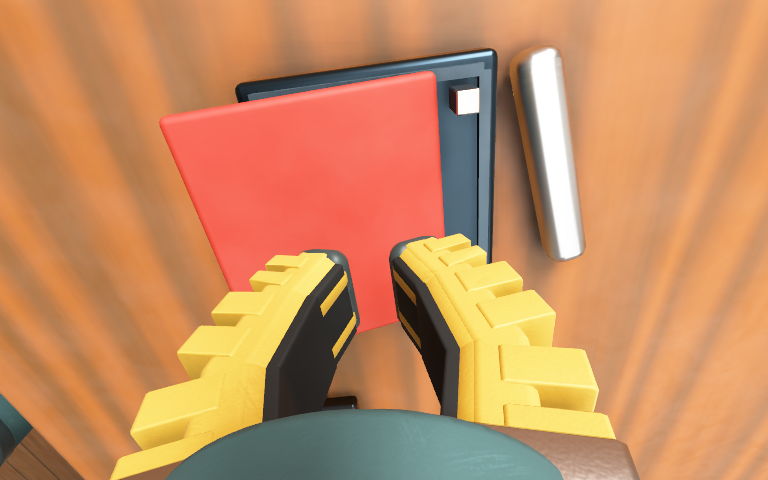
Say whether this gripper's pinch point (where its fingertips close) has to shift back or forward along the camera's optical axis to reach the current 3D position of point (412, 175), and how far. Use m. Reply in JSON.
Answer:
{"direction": "forward", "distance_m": 0.051}

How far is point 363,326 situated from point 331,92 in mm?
123

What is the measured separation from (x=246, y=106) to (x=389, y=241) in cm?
8.8

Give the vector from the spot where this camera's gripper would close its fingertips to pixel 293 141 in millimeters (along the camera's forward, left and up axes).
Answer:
(30, 34, 60)

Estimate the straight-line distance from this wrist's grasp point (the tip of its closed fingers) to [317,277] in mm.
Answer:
22

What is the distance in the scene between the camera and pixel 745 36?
0.172 m

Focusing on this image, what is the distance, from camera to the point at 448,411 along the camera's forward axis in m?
0.063

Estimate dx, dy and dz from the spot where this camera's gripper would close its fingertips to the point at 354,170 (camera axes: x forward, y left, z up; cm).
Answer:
(4.2, 1.0, 5.1)

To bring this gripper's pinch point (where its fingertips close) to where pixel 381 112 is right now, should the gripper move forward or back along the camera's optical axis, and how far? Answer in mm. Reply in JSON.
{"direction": "forward", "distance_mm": 34}

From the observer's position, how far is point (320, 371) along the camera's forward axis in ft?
0.325

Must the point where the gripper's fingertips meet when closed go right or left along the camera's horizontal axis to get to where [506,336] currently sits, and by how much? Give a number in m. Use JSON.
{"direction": "right", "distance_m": 0.029}

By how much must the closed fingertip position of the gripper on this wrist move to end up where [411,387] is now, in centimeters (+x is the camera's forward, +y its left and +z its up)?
(17.4, -2.6, -10.1)

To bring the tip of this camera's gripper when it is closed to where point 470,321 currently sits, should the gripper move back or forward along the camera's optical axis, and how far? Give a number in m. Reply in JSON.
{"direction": "back", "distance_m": 0.038}

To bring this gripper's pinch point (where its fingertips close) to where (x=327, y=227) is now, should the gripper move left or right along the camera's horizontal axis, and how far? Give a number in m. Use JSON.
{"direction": "left", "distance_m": 0.023}

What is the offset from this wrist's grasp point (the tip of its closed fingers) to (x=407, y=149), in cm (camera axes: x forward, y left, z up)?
(4.5, -1.4, 6.1)

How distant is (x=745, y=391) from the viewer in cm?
29.9

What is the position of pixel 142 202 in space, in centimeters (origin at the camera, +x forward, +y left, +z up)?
(20.9, 14.2, 2.2)

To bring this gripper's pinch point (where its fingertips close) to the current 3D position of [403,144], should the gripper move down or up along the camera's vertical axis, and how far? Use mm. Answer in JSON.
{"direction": "up", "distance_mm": 63}

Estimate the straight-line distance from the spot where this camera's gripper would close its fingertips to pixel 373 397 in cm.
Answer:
21.1

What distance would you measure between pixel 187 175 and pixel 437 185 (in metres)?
0.109
